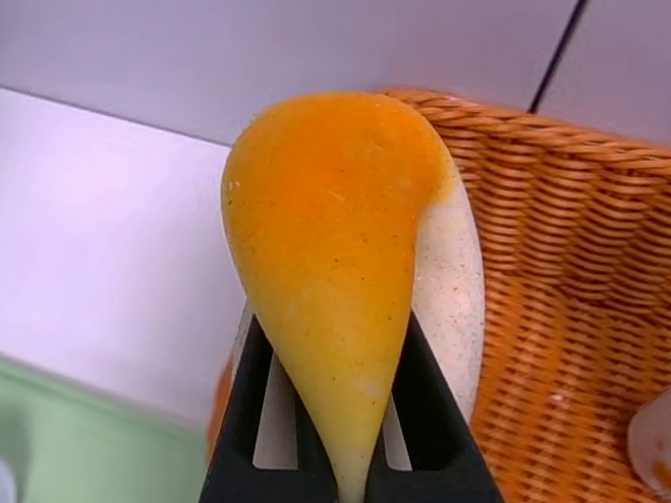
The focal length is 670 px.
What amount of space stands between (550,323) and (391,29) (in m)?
0.167

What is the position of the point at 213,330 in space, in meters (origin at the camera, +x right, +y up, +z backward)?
(-0.068, -0.043, -0.359)

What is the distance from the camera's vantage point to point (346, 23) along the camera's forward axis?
28.8cm

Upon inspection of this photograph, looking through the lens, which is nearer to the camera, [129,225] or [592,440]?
[592,440]

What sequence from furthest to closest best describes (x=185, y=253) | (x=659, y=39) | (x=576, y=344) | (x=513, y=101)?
1. (x=185, y=253)
2. (x=576, y=344)
3. (x=513, y=101)
4. (x=659, y=39)

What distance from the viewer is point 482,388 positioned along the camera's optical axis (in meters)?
0.329

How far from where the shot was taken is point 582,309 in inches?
13.92

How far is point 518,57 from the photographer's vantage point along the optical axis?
27.8 cm

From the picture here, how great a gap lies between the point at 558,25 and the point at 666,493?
0.195 m

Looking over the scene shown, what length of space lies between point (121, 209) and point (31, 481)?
166 mm

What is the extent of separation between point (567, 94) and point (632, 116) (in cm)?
2.8

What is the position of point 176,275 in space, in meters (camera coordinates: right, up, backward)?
(-0.092, -0.014, -0.376)

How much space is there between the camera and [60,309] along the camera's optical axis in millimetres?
360

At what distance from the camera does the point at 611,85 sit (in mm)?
277

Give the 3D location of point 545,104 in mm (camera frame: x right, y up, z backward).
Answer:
(88, 62, -298)

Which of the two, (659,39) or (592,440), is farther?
(592,440)

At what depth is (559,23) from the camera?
0.258m

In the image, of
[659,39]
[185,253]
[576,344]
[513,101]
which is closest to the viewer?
[659,39]

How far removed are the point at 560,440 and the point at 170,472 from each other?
188mm

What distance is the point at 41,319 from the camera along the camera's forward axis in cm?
35.5

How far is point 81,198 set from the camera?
398mm

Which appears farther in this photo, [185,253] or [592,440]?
[185,253]

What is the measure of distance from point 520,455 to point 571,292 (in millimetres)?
91
